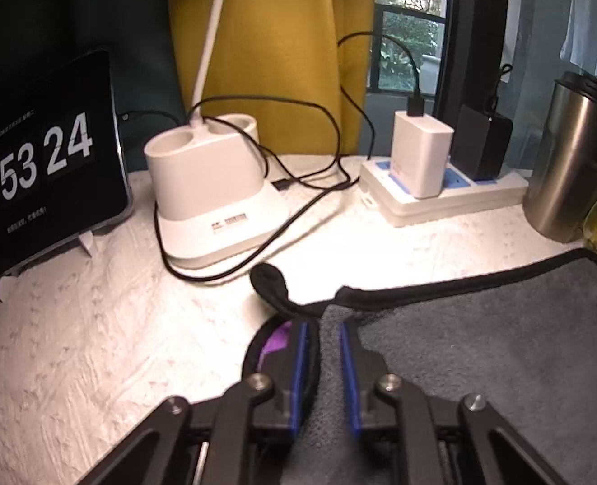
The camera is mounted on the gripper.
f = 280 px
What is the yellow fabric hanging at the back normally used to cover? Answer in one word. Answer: Window
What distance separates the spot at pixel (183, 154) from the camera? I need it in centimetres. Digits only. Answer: 17.6
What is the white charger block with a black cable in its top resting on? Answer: The white charger block is on the white power strip.
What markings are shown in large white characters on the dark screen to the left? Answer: The digits 53 and 24
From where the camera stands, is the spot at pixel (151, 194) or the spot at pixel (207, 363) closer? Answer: spot at pixel (207, 363)
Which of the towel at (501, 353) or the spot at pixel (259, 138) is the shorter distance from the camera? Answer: towel at (501, 353)
